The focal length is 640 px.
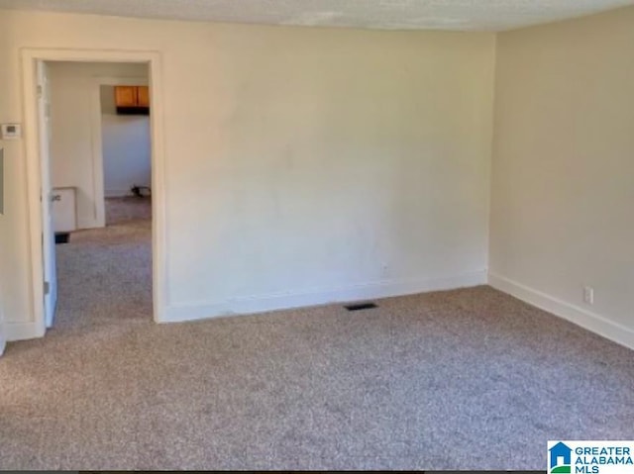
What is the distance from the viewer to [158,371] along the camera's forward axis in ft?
12.9

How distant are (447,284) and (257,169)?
6.76 ft

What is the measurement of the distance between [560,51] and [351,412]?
316 centimetres

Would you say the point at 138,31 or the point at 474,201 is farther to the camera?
the point at 474,201

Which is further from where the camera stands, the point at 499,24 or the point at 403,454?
the point at 499,24

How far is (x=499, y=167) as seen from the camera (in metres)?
5.62

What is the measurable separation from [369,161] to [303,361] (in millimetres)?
1936

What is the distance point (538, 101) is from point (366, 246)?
1810 millimetres

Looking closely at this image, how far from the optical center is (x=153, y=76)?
455cm

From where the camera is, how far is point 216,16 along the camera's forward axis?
436 cm

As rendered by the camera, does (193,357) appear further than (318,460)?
Yes

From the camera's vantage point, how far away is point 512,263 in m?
5.55

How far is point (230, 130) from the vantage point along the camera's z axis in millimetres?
4836

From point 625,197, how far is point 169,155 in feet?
10.5

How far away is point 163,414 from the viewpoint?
11.1ft

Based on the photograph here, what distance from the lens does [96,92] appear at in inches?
334

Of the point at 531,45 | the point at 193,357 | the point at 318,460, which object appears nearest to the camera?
the point at 318,460

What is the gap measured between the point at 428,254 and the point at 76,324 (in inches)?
117

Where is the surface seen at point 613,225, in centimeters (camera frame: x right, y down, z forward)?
(206, -8, 444)

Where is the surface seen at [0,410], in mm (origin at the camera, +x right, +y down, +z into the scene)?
(-1684, 922, 3404)

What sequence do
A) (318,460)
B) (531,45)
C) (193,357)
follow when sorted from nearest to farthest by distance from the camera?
(318,460), (193,357), (531,45)

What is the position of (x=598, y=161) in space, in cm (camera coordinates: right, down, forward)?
(199, -53, 452)

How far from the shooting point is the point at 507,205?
556 cm
